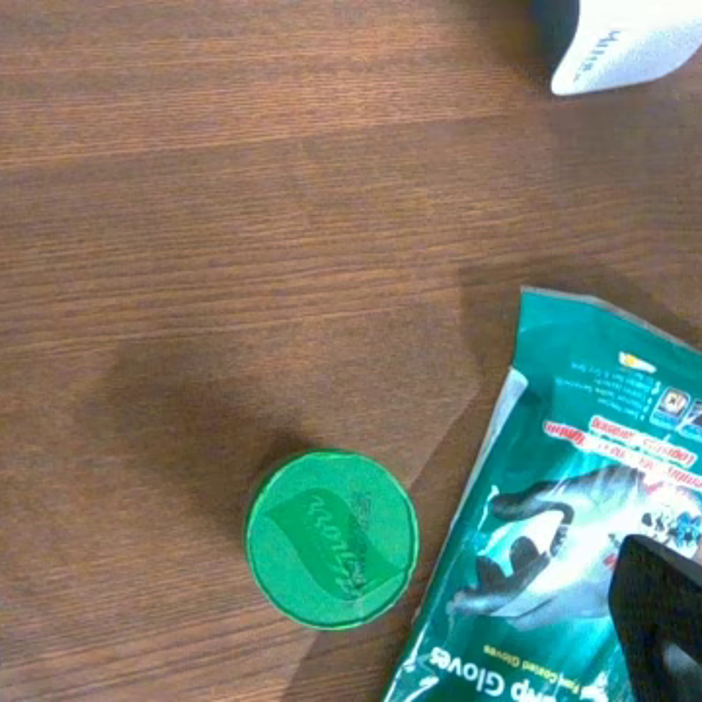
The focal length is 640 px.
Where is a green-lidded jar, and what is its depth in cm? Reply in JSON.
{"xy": [330, 517], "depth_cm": 24.4}
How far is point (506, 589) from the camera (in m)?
0.30
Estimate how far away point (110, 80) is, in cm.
34.9
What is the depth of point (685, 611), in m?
0.08
